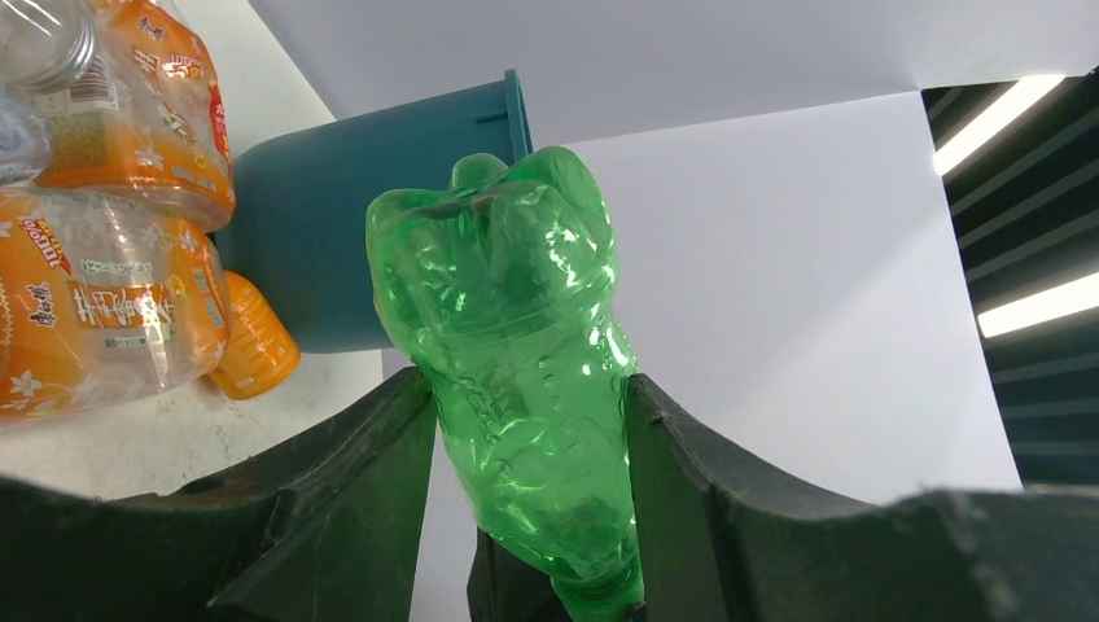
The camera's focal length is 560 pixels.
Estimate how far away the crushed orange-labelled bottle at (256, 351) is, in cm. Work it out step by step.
Real size: about 7.5 cm
Edge pixels: (249, 398), (265, 299)
Size in pixels = sqrt((265 - 249)^2 + (398 - 299)^2) = 100 px
Depth = focal length * real size / size in pixels = 560 * 7.5 / 100 = 42.0 cm
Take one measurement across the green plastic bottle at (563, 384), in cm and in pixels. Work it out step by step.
Real size: about 4.8 cm
Edge pixels: (439, 407), (634, 372)
Size in pixels = sqrt((634 - 439)^2 + (407 - 372)^2) = 198 px
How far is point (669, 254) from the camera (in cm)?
89.5
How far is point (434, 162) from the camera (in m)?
0.421
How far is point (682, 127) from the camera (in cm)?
94.9
